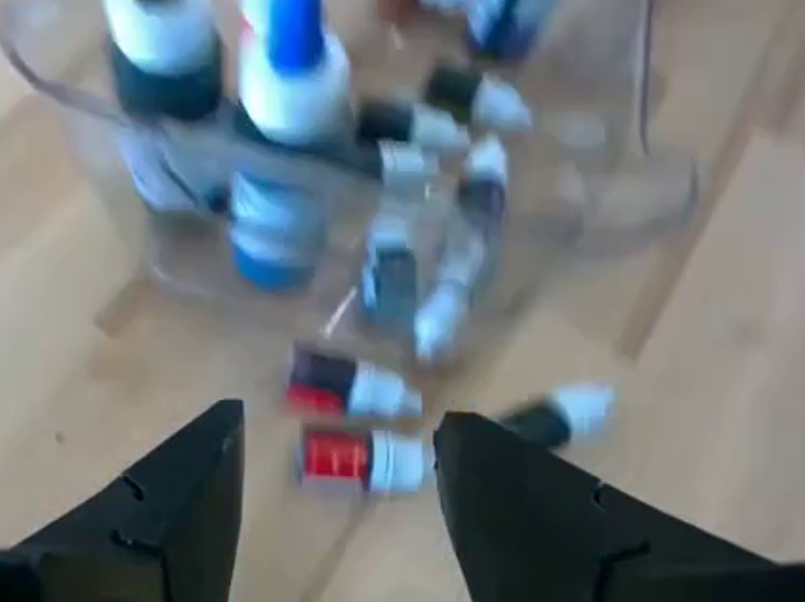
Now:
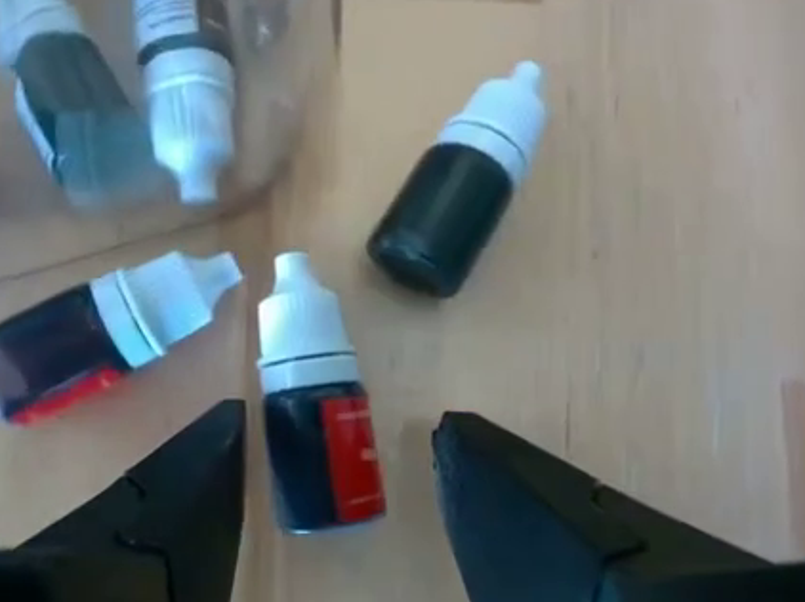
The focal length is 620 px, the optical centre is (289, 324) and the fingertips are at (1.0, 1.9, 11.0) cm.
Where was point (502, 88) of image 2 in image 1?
[585, 397]
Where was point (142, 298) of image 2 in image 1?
[379, 383]
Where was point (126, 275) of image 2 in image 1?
[374, 367]
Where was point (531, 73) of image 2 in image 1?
[605, 395]
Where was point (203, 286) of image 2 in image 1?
[403, 398]
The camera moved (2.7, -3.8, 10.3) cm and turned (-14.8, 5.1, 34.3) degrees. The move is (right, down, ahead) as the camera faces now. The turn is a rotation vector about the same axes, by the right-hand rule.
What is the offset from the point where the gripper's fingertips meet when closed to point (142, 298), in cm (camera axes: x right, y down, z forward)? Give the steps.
Match in image 1: (379, 383)
Lens distortion: small
Without the rotation = (379, 383) rotated by (14.8, -5.1, -34.3) degrees = (298, 186)
Disparity in x = 298 - 142 = 156 px
Pixels from centre = 298 - 289 = 9 px
Depth = (focal length * move right - pixels from centre * move ahead) / disparity = (620 * 2.7 - 9 * 10.3) / 156 = (1674 - 92.7) / 156 = 1581.3 / 156 = 10.1 cm
Right of the camera = (x - centre x) * depth / focal length = (142 - 289) * 10.1 / 620 = -2.4 cm
Down from the camera = (y - centre y) * depth / focal length = (298 - 324) * 10.1 / 620 = -0.4 cm
Offset = (right, down, depth) - fingertips = (-2.4, -0.4, 10.1) - (1.0, 1.9, 11.0) = (-3.4, -2.3, -0.9) cm
Would the fingertips close on that exact spot? no
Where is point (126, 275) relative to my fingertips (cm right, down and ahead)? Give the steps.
Match in image 1: (374, 367)
Lens distortion: small
Without the rotation = (374, 367) rotated by (14.8, -5.1, -34.3) degrees = (285, 175)
Disparity in x = 285 - 126 = 159 px
Pixels from centre = 285 - 289 = -4 px
Depth = (focal length * move right - pixels from centre * move ahead) / disparity = (620 * 2.7 - (-4) * 10.3) / 159 = (1674 - (-41.2)) / 159 = 1715.2 / 159 = 10.8 cm
Right of the camera = (x - centre x) * depth / focal length = (126 - 289) * 10.8 / 620 = -2.8 cm
Down from the camera = (y - centre y) * depth / focal length = (275 - 324) * 10.8 / 620 = -0.9 cm
Offset = (right, down, depth) - fingertips = (-2.8, -0.9, 10.8) - (1.0, 1.9, 11.0) = (-3.8, -2.8, -0.2) cm
Would the fingertips close on that exact spot? no
